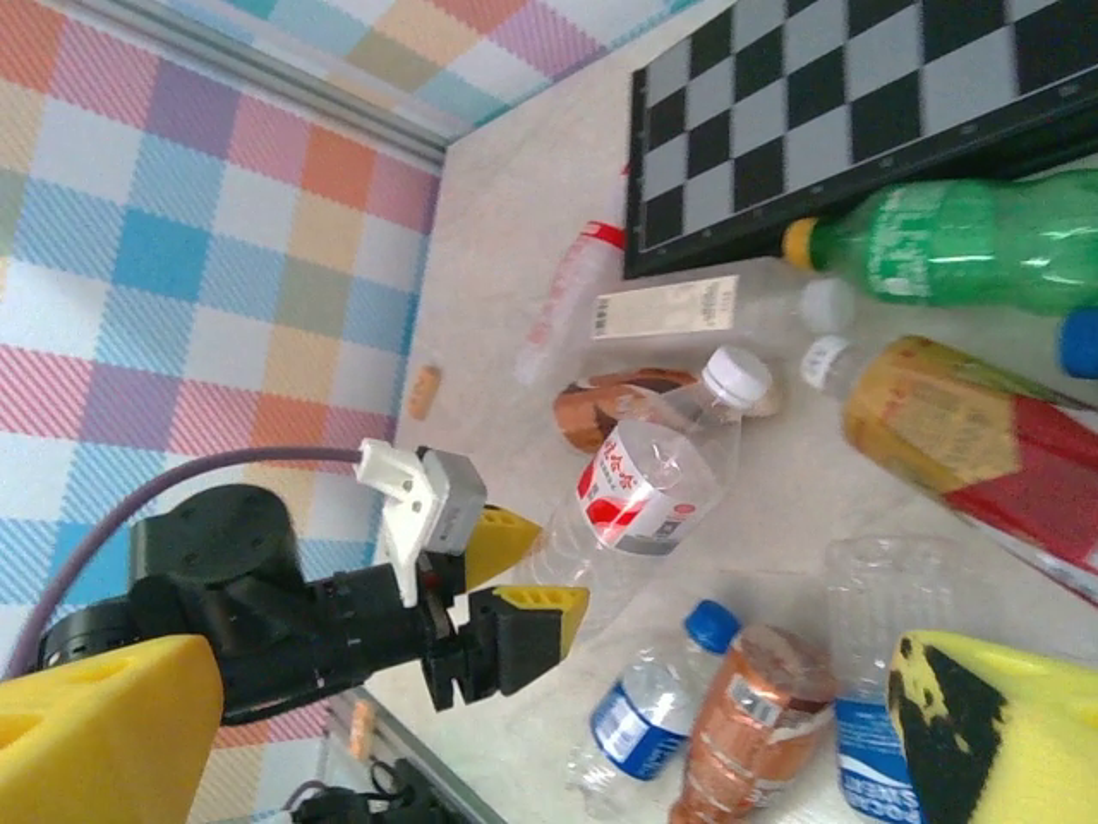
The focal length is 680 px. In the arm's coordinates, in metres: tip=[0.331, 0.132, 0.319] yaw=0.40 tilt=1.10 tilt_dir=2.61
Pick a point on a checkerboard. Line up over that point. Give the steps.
Checkerboard: at (791, 107)
Spot straight below the gripper: right of the image
Offset right in the image ~ -0.075 m
Offset up in the image ~ 0.314 m
Image right, in the arm's axes = (cos(yaw), sin(yaw)) = (cos(0.40), sin(0.40)) = (0.921, 0.389)
Image up, in the arm's axes = (-sin(yaw), cos(yaw)) = (-0.389, 0.921)
Move = offset right * image right + offset up * image up = -0.075 * (0.921, 0.389) + 0.314 * (-0.389, 0.921) = (-0.191, 0.260) m
Target = tip + move = (0.331, 0.132) + (-0.191, 0.260) = (0.140, 0.392) m
Distance to move = sqrt((-0.191)**2 + 0.260**2) = 0.323 m
Already lined up (within 0.02 m)? 0.323 >= 0.02, so no
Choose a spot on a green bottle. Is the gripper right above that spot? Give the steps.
Green bottle: at (939, 241)
Spot straight below the gripper: right of the image
Offset right in the image ~ -0.010 m
Offset up in the image ~ 0.178 m
Image right, in the arm's axes = (cos(yaw), sin(yaw)) = (cos(0.40), sin(0.40)) = (0.921, 0.389)
Image up, in the arm's axes = (-sin(yaw), cos(yaw)) = (-0.389, 0.921)
Move = offset right * image right + offset up * image up = -0.010 * (0.921, 0.389) + 0.178 * (-0.389, 0.921) = (-0.078, 0.160) m
Target = tip + move = (0.331, 0.132) + (-0.078, 0.160) = (0.253, 0.292) m
Distance to move = sqrt((-0.078)**2 + 0.160**2) = 0.178 m
Lined up (within 0.02 m)? 0.178 >= 0.02, so no
